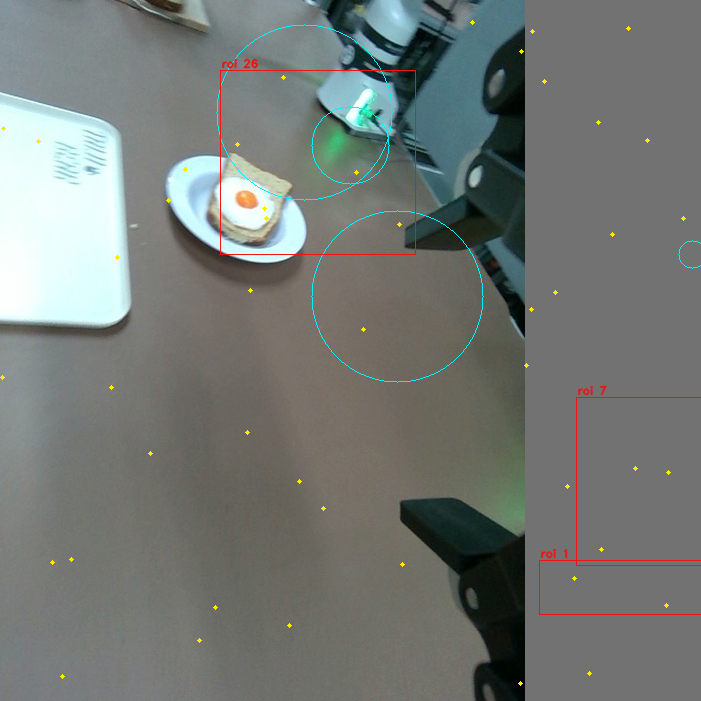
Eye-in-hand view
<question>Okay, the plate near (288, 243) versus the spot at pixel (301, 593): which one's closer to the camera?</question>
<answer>The spot at pixel (301, 593) is in front.</answer>
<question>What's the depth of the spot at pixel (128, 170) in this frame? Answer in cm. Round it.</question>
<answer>It's about 63 cm away.</answer>
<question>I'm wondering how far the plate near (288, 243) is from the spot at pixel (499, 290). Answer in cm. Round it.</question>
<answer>53 cm</answer>
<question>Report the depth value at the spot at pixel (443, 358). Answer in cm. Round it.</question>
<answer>69 cm from the camera.</answer>
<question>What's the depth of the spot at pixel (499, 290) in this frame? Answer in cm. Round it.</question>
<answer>90 cm.</answer>
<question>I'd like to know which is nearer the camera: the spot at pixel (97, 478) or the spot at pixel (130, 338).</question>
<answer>Pretty sure it's the spot at pixel (97, 478).</answer>
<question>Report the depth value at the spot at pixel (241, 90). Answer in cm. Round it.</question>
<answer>It's 90 cm away.</answer>
